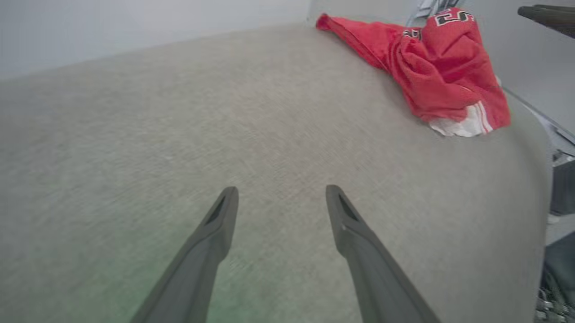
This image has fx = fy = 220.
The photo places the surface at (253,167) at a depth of 180 millimeters.
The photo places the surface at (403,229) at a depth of 172 millimeters.
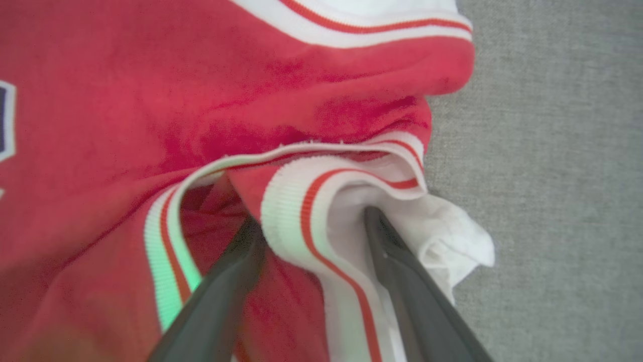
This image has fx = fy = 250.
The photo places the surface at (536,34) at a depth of 109 millimeters.
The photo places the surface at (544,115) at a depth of 107 millimeters.
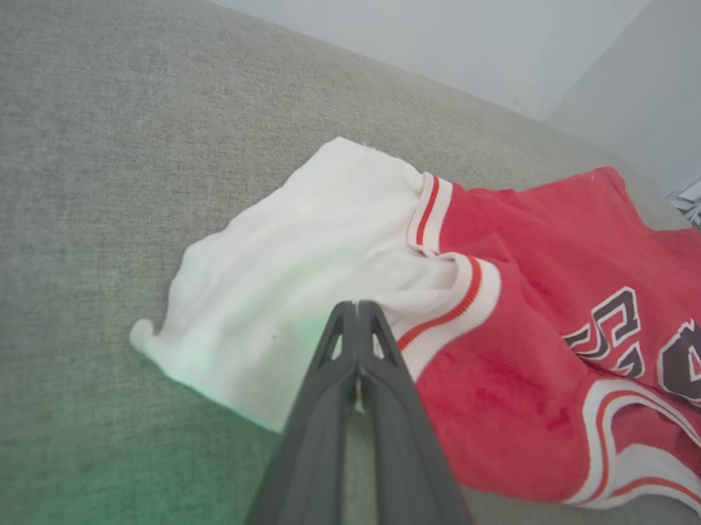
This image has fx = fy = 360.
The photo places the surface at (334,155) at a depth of 176 millimeters.
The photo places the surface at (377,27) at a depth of 457 millimeters.
